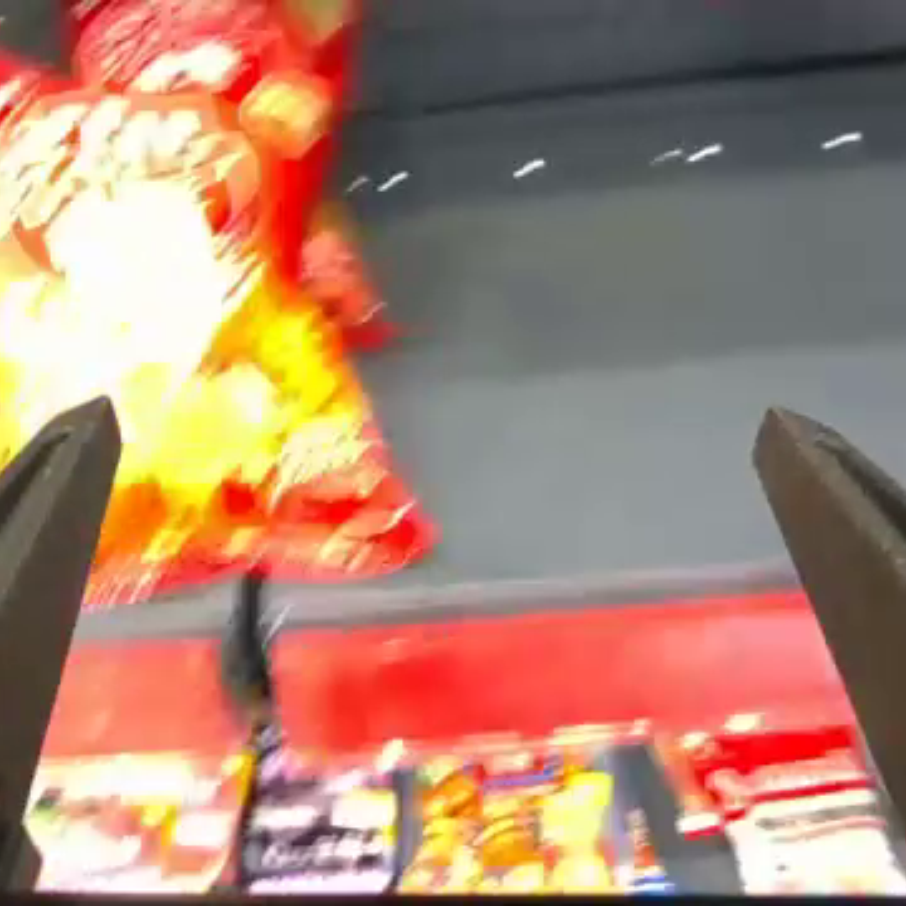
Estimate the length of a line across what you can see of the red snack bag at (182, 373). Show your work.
Physical size ≈ 15.3 cm
Endpoints: (166, 93), (194, 581)
Size in the image = √((194 − 166)² + (581 − 93)²) = 489 px
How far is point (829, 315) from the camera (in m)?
0.33
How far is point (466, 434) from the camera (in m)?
0.29
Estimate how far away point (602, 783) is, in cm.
55.3
